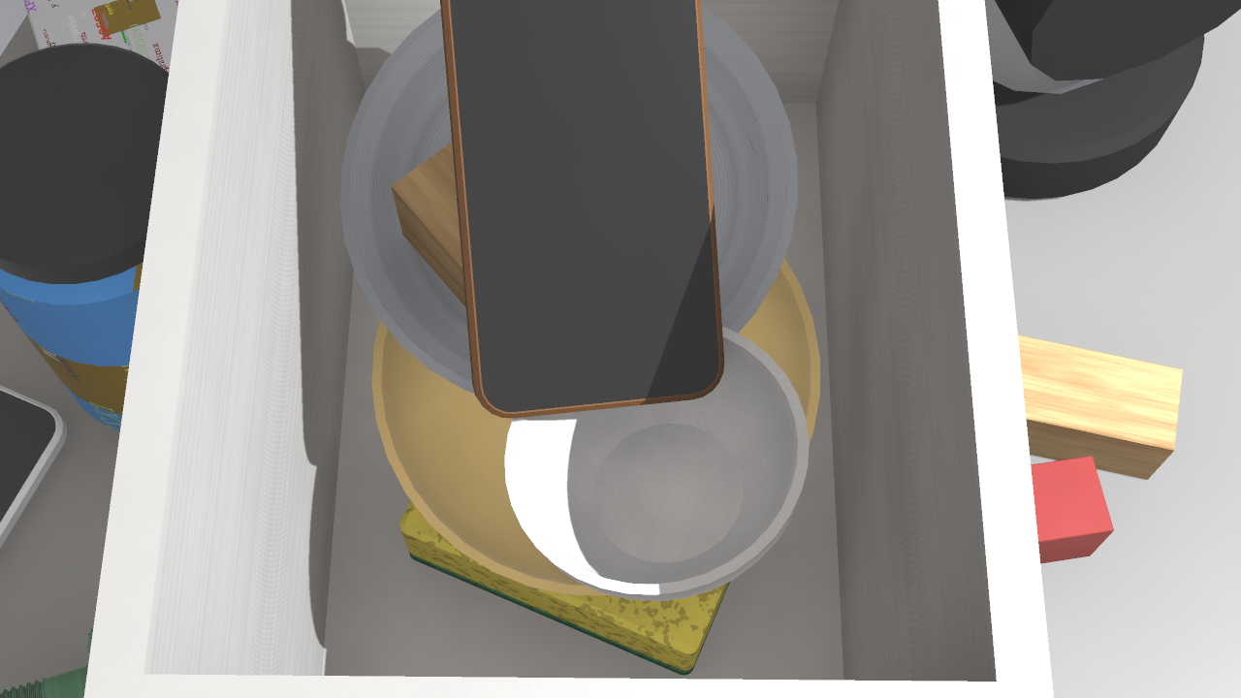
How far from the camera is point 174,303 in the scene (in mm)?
377

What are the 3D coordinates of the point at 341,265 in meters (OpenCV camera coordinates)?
(-0.100, -0.030, 0.595)

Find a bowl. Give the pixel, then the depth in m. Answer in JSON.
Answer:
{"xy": [664, 483], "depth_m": 0.483}

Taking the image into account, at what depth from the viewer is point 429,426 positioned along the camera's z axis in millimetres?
542

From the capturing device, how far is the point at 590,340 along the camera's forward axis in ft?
1.503

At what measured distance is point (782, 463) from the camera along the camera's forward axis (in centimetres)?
46.7

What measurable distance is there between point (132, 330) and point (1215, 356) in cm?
38.6

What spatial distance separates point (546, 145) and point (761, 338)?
13.0 centimetres

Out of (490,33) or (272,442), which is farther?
(272,442)

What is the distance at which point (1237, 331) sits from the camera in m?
0.620

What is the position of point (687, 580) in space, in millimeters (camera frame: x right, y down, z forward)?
(18, 61, 437)

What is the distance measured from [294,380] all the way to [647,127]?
138 millimetres

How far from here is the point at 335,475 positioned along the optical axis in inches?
23.09

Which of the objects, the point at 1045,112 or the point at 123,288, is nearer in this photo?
the point at 123,288

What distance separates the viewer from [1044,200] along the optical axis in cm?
64.2

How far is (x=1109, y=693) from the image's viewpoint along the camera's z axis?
56.5 cm

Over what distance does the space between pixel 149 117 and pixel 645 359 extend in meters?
0.166
